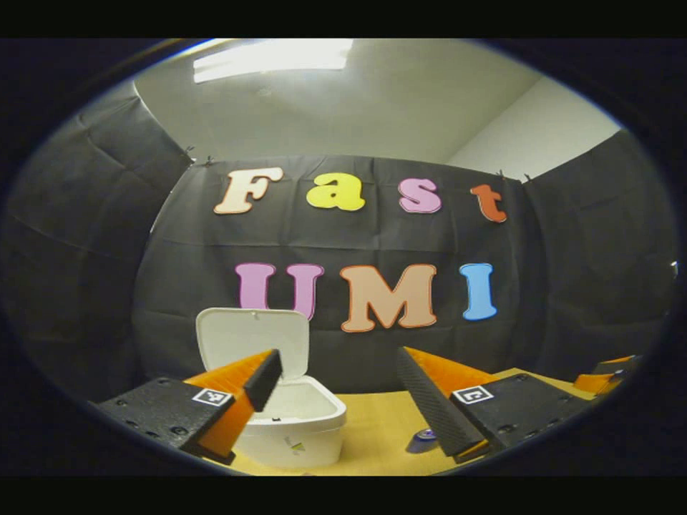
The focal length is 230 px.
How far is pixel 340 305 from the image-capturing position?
0.755 m

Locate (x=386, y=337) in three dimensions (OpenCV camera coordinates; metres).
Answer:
(0.150, 0.319, 0.733)

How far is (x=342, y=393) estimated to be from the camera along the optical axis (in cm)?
69.1

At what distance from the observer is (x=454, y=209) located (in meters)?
0.834

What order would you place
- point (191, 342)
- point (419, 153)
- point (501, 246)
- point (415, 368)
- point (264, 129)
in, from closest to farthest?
point (415, 368) < point (191, 342) < point (501, 246) < point (264, 129) < point (419, 153)

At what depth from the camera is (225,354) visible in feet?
1.013

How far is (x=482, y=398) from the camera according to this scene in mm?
58

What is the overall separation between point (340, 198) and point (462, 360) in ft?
2.847

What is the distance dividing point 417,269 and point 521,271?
52.0cm

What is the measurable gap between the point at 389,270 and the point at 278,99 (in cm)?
159.6

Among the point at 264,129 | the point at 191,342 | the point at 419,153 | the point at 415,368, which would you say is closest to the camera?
the point at 415,368

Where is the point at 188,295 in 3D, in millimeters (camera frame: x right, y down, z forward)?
(-590, 165, 704)

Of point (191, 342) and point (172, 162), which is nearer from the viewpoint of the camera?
point (191, 342)

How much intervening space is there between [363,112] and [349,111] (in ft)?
0.375

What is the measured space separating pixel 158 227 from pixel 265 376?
105.3 centimetres

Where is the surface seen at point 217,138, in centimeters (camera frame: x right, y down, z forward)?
(-110.1, -119.4, 149.2)

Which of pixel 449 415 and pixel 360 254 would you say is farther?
pixel 360 254

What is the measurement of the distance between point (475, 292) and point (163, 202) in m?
1.450

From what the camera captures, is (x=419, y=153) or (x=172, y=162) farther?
(x=419, y=153)

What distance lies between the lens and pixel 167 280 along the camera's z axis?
702 mm

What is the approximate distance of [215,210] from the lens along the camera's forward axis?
831 millimetres

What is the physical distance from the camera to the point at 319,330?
2.423 ft

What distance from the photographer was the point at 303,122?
4.862 feet
